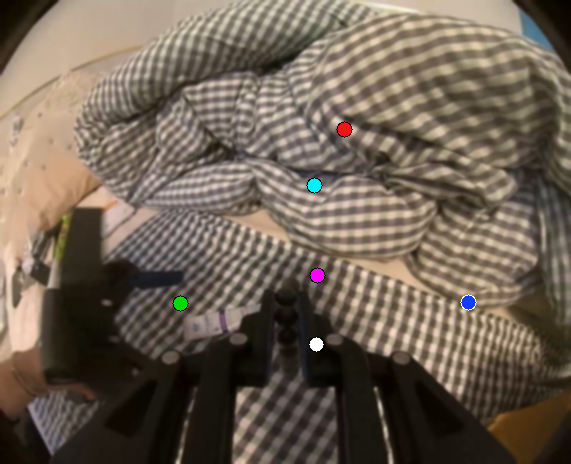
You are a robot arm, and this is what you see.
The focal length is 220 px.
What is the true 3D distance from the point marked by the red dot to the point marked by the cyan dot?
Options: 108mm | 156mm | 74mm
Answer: 108mm
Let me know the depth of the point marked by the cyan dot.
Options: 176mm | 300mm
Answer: 300mm
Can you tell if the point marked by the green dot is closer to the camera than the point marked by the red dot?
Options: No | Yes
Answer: No
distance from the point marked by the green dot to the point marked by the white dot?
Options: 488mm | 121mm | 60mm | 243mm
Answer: 243mm
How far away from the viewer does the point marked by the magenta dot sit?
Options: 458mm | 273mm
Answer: 273mm
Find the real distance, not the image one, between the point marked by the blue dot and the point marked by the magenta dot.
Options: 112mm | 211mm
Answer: 211mm
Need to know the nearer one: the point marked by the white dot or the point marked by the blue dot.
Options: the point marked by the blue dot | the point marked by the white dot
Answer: the point marked by the white dot
